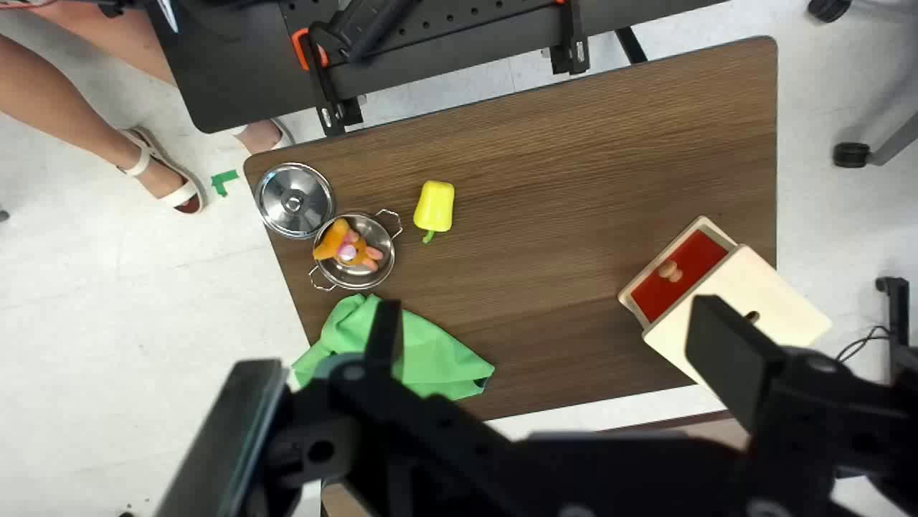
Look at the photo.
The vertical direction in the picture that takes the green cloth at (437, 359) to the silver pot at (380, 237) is up.
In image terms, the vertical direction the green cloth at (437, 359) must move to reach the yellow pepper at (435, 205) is up.
